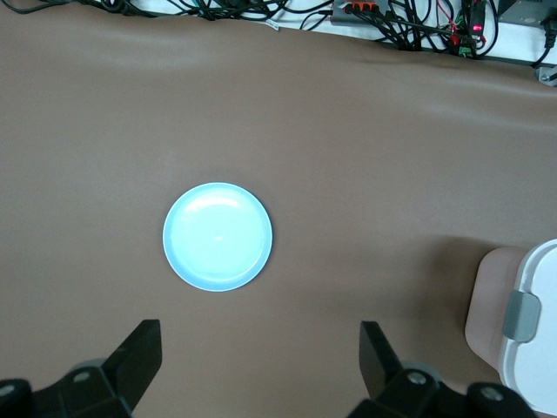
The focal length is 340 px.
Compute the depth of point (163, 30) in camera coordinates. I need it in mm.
597 millimetres
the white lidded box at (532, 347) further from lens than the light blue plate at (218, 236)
Nope
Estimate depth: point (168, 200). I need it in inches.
23.3 inches
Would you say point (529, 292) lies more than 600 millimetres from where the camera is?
Nope
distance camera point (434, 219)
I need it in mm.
603 millimetres
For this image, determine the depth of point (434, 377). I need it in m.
0.105 metres
